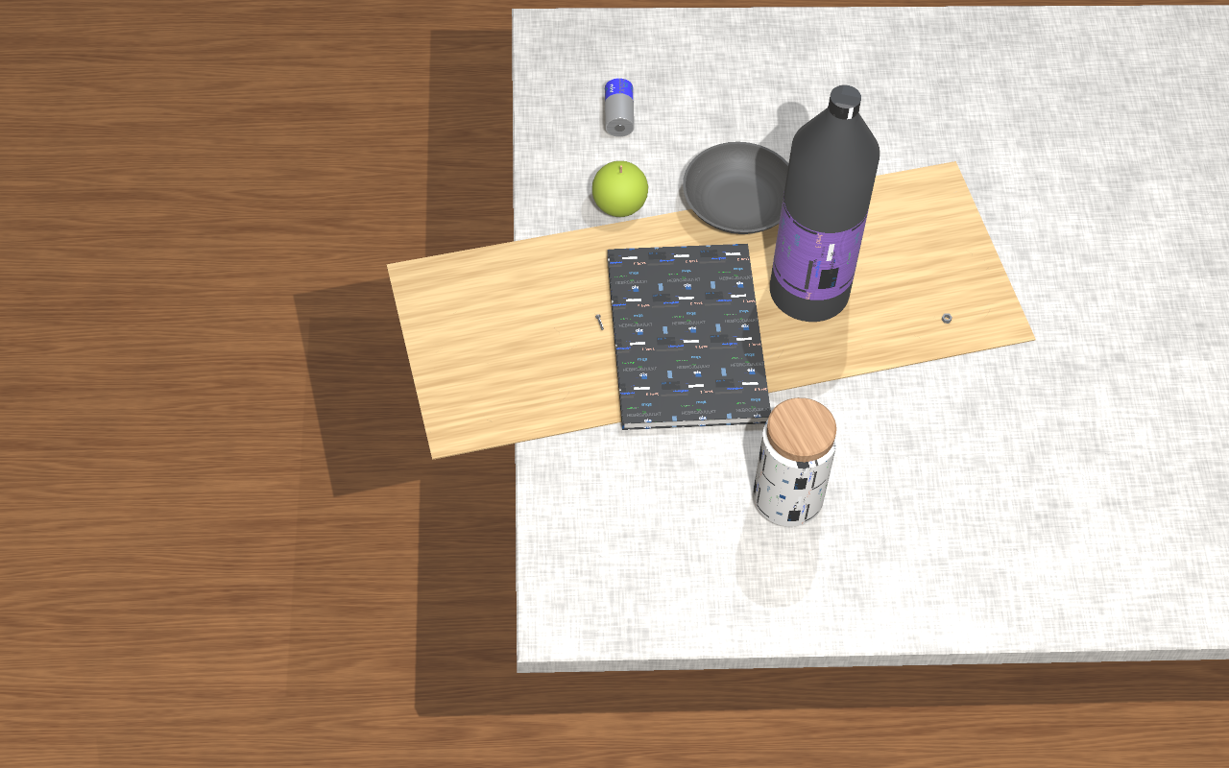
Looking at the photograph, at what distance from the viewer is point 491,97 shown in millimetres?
3355

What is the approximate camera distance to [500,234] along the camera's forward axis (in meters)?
3.191

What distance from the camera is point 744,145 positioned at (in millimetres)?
2209

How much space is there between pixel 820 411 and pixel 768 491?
0.334ft

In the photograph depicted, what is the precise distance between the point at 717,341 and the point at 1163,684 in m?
1.077

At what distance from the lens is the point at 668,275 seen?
83.66 inches

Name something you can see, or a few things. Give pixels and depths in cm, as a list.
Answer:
- jar [795, 462]: 187.2 cm
- battery [619, 108]: 223.2 cm

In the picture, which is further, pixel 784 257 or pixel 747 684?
pixel 747 684

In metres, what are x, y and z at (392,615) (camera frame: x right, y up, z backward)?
(-0.318, -0.332, -2.805)

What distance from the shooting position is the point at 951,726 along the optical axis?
8.971 ft

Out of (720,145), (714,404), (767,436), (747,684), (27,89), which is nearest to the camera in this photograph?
(767,436)

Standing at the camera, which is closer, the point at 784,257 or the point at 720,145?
the point at 784,257

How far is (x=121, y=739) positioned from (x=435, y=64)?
4.296 feet

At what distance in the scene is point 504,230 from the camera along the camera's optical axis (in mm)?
3196

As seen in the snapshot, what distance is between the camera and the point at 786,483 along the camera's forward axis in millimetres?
1899

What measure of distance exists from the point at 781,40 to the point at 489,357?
573 mm

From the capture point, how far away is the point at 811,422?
73.92 inches

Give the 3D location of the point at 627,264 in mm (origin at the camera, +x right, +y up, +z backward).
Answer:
(14, 130, -2131)
